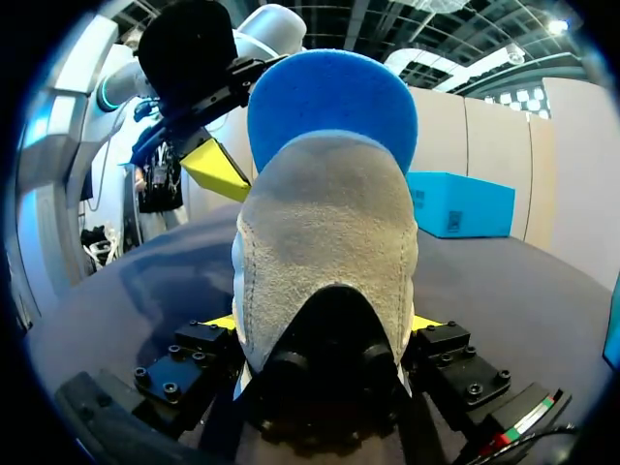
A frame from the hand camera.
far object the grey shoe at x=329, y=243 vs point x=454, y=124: point x=454, y=124
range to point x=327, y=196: 6.7 centimeters
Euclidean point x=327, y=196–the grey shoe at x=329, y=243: 1.6 centimeters
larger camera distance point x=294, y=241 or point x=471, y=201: point x=471, y=201
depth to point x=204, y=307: 15.9 centimeters
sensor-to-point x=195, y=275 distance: 21.6 centimeters
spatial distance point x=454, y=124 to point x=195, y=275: 223.9 centimeters
